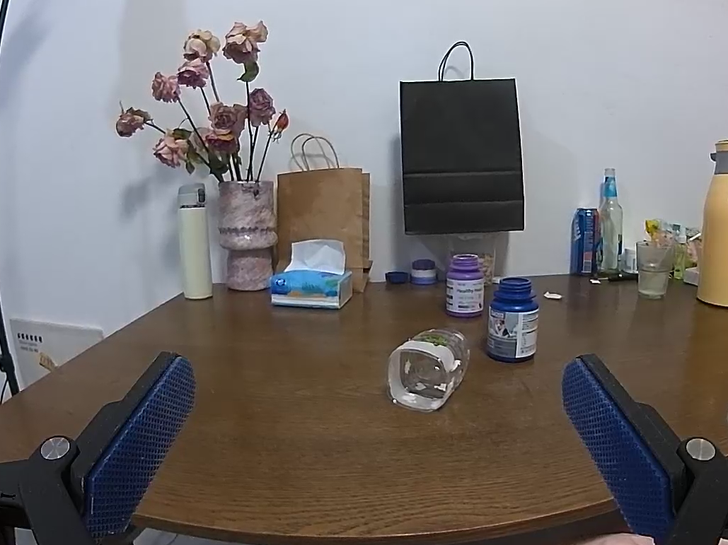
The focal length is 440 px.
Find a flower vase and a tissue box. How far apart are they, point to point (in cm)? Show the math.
Flower vase: at (247, 237), depth ≈ 89.2 cm
Tissue box: at (291, 288), depth ≈ 77.6 cm
Offset in the image plane ≈ 14.8 cm
Depth offset = 89.2 - 77.6 = 11.6 cm
Distance = √(offset in the image plane² + depth offset²) = √(14.8² + 11.6²) = 18.8 cm
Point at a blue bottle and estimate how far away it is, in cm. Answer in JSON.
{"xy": [511, 339], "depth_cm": 49.8}
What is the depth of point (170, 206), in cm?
100.4
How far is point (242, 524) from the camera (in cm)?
22.9
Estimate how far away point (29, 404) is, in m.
0.331
